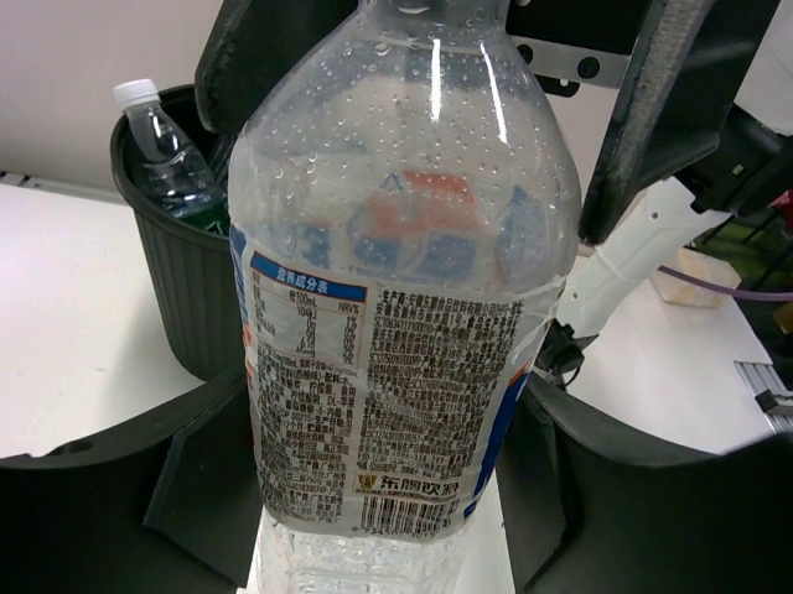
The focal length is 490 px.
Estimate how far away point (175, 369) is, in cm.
57.0
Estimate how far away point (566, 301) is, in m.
0.555
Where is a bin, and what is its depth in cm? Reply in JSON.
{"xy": [186, 297], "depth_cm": 44.0}
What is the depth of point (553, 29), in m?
0.153
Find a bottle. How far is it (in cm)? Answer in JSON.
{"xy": [409, 309], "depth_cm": 7.7}
